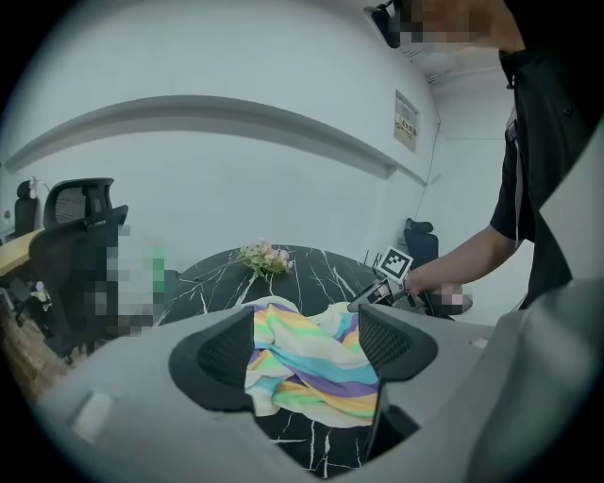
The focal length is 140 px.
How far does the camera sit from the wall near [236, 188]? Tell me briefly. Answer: Estimated at 32.3 inches.
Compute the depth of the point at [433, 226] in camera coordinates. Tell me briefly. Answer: Looks like 52.9 inches.
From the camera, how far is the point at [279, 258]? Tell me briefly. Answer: Depth: 19.4 inches.
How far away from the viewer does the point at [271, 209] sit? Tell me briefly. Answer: The point at [271, 209] sits about 37.5 inches away.
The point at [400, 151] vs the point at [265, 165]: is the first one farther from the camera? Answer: yes
